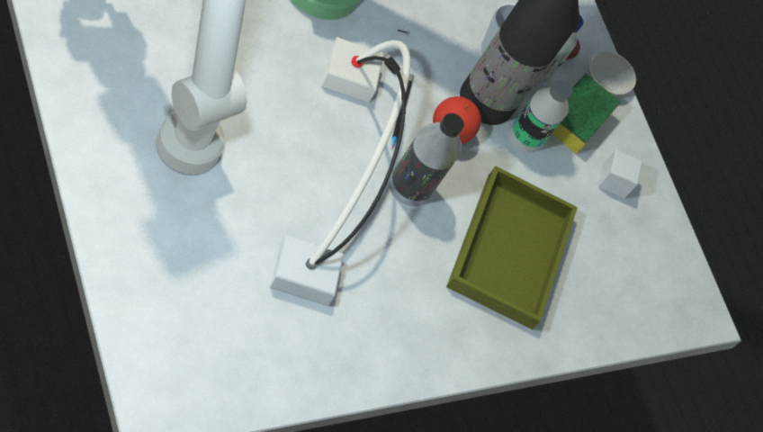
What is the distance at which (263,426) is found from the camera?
1930 millimetres

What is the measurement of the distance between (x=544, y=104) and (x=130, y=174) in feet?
1.967

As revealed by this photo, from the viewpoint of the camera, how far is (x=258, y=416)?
1935 mm

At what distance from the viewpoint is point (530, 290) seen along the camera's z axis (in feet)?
7.088

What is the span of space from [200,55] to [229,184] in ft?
0.775

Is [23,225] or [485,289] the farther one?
[23,225]

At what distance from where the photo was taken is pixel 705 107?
3.331 metres

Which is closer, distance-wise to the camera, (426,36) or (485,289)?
(485,289)

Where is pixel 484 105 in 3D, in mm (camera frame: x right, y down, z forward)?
(151, -162, 2251)

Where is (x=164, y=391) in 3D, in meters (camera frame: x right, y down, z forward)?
(-0.270, 0.219, 1.909)

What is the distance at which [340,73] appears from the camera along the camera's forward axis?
7.195ft

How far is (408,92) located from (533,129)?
0.190 metres

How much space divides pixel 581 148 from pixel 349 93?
0.363m

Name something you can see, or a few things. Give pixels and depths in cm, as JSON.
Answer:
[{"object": "cube", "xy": [620, 174], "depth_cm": 226.3}, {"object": "bowl", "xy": [612, 72], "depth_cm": 241.2}]

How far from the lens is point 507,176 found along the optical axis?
2216mm

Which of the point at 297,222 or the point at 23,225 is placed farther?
the point at 23,225

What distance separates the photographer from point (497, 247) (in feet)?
7.145

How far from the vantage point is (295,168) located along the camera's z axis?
2134 millimetres
